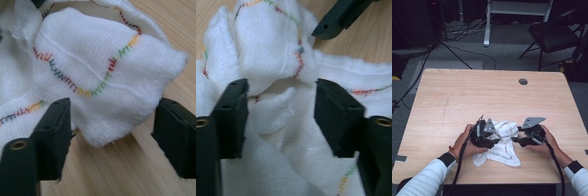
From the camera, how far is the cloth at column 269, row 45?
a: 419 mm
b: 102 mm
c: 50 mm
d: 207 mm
b: 102 mm
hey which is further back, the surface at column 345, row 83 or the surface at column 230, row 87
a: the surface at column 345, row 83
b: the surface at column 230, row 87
a: the surface at column 345, row 83
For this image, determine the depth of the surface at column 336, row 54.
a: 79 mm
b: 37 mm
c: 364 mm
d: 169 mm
d: 169 mm
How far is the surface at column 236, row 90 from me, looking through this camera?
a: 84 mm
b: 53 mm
a: 84 mm
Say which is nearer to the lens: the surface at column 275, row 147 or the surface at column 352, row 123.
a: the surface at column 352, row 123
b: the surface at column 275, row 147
a: the surface at column 352, row 123
